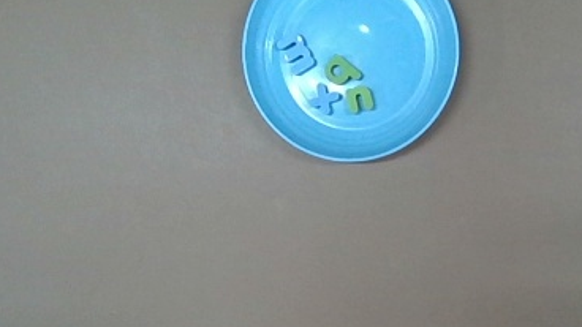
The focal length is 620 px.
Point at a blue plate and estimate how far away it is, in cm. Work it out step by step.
Position in the image: (351, 33)
Edges: (242, 49), (457, 49)
Size in pixels = 457 - 242 = 215 px
Physical size ≈ 19.9 cm
Distance from the camera = focal length · physical size / size in pixels = 620 · 19.9 / 215 = 57.4 cm
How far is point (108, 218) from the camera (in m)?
0.617
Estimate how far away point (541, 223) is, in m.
0.592
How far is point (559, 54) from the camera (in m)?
0.572
